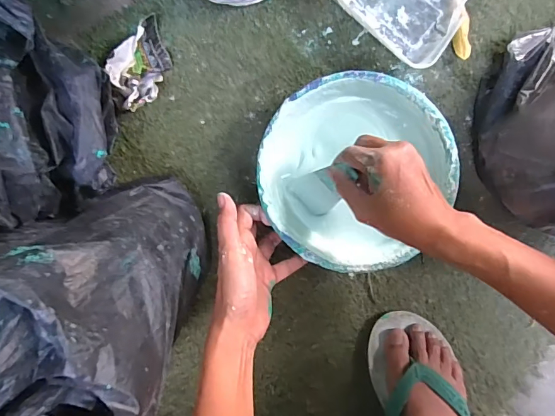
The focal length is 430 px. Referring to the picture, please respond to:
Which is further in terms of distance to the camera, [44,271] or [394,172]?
[394,172]

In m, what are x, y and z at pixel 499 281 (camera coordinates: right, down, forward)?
(0.171, 0.056, 0.320)

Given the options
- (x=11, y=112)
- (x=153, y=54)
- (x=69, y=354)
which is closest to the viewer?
(x=69, y=354)

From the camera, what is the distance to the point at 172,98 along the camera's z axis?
48.2 cm

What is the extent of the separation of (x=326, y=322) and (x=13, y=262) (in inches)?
13.12

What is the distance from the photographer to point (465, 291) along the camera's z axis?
19.70 inches

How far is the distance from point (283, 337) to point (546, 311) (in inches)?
10.90

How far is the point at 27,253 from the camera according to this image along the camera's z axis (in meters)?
0.276

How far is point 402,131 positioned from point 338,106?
0.246 feet

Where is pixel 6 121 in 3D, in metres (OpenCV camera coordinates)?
(-0.197, -0.064, 0.325)

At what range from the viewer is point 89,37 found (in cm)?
47.8

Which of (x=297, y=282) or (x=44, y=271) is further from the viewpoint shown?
(x=297, y=282)

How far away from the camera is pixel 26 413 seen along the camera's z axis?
26.5cm

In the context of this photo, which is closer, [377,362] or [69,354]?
[69,354]

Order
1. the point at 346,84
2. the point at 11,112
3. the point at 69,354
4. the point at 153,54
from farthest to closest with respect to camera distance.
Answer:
the point at 153,54 > the point at 346,84 > the point at 11,112 > the point at 69,354

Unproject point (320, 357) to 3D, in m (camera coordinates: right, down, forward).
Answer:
(0.051, 0.173, 0.504)

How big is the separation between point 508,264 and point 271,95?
0.305 m

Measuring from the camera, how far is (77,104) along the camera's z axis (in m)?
0.366

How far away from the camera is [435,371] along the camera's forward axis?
473mm

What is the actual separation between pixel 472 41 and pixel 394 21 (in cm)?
10.0

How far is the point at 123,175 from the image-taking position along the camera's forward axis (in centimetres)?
47.5

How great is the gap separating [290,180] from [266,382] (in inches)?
9.13

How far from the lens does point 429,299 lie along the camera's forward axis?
19.82 inches
